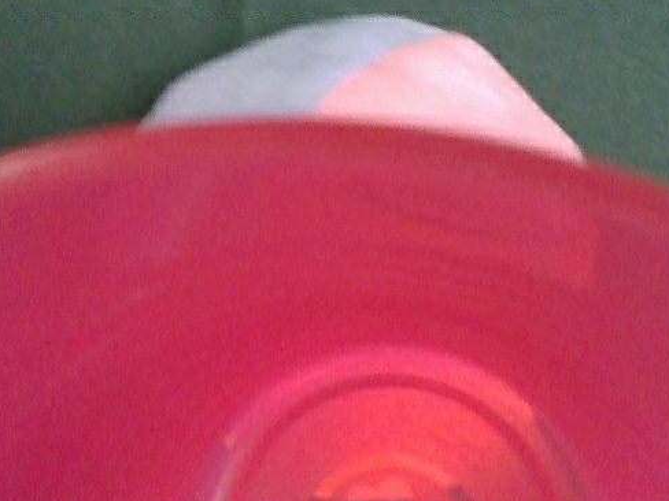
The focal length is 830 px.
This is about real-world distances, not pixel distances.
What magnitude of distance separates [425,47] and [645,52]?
4.22 inches

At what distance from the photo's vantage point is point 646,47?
0.244 metres

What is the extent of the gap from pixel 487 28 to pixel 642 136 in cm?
5.6

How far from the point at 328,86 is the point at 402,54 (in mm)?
18

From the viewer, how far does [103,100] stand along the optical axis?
0.823ft

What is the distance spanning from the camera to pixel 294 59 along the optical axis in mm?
168

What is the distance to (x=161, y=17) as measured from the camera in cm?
25.0

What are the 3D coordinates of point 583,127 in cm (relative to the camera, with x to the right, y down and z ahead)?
(7.4, -3.6, 24.6)

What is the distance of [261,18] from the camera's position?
0.248m

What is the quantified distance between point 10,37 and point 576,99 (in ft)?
0.556

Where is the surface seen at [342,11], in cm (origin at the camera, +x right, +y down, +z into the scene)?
(0.2, -7.1, 24.7)

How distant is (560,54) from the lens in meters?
0.245

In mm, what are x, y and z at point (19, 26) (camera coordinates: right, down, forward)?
(-94, -67, 251)

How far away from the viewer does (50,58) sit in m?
0.251

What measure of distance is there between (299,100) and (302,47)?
0.022 meters

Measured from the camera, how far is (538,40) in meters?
0.245

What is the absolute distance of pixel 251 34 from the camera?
0.249m
